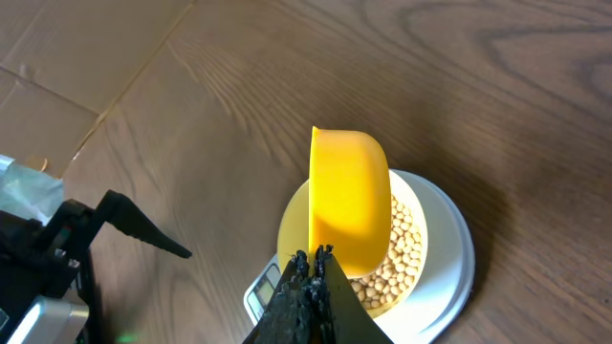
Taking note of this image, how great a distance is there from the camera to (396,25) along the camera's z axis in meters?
0.391

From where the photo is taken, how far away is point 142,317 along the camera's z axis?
441mm

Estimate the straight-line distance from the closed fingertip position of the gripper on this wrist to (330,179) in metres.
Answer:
0.038

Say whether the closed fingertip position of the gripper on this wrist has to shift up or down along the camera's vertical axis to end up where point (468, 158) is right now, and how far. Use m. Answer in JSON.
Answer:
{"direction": "up", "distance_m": 0.046}

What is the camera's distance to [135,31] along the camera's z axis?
764 mm

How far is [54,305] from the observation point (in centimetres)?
14.7

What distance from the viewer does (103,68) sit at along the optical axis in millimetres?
771

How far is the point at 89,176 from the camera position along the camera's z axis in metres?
0.735

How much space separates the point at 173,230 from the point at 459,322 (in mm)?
403

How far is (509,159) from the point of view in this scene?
264 millimetres

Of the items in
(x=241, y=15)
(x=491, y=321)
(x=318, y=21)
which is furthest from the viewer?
(x=241, y=15)

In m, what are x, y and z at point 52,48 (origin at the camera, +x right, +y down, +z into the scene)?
(-0.570, -0.277, 0.698)

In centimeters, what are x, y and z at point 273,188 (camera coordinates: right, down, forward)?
(-3.9, 2.4, 39.9)

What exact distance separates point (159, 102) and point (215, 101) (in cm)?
20.6

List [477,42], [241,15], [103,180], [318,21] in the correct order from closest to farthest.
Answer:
[477,42] → [318,21] → [241,15] → [103,180]

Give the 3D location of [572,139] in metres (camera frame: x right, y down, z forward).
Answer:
(0.214, -0.024, 0.244)

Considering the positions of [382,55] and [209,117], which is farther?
[209,117]

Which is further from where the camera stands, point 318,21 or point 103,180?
point 103,180

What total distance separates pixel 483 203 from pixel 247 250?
0.263 meters

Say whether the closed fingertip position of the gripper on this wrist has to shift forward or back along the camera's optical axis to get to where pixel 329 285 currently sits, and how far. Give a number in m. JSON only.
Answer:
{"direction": "back", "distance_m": 0.020}

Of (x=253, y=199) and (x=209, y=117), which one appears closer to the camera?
(x=253, y=199)

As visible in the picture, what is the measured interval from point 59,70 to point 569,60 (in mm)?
940

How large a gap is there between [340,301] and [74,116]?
3.139 feet

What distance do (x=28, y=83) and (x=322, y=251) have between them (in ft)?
3.014

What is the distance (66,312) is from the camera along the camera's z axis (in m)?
0.150

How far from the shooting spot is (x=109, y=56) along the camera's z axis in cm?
76.4

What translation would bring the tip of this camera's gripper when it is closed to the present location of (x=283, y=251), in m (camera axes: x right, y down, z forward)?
(-0.016, 0.033, 0.162)
